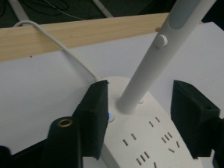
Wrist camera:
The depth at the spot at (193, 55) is 39.3 centimeters.
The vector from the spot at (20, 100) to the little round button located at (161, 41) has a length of 18.4 centimeters.
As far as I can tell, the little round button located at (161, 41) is 12.6 centimeters from the camera.
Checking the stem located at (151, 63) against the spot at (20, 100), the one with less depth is the stem located at (151, 63).
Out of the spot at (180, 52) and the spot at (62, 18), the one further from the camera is the spot at (62, 18).
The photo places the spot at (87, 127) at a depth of 7.4 centimeters.
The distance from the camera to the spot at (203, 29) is 49.8 centimeters.
